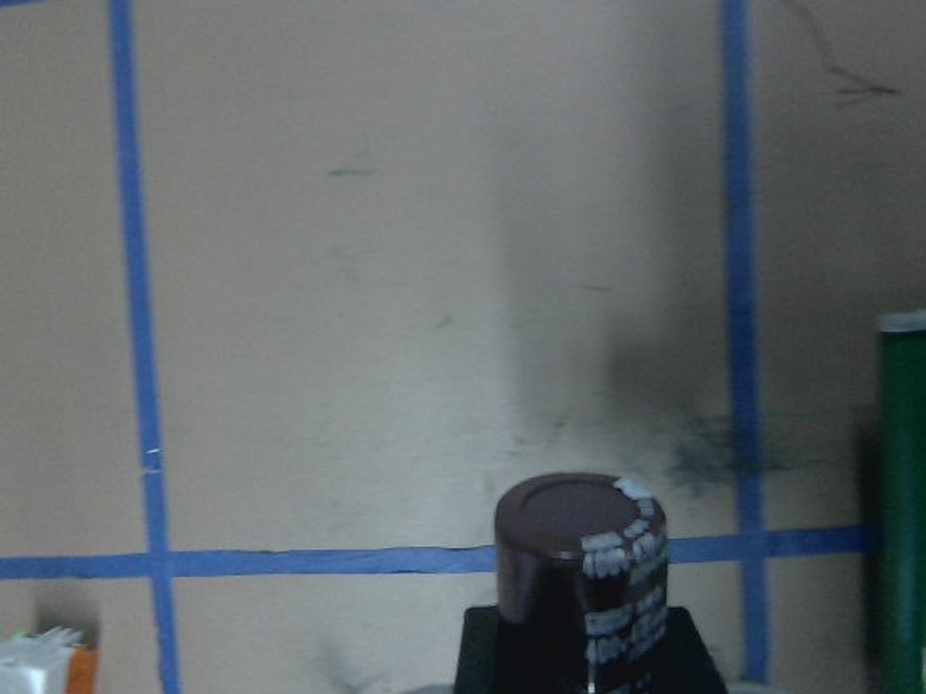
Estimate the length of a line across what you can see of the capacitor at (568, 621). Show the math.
Real span ≈ 2.9 cm
Edge pixels: (500, 621), (664, 621)
Span in pixels = 664 - 500 = 164 px
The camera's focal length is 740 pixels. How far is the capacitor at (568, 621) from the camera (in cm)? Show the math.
Distance from the camera = focal length · real span / span in pixels = 740 · 2.9 / 164 = 13.1 cm
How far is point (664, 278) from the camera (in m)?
0.277
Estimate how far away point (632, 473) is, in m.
0.284
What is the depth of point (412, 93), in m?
0.283
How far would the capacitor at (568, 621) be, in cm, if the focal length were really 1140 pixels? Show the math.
Distance from the camera = focal length · real span / span in pixels = 1140 · 2.9 / 164 = 20.2 cm
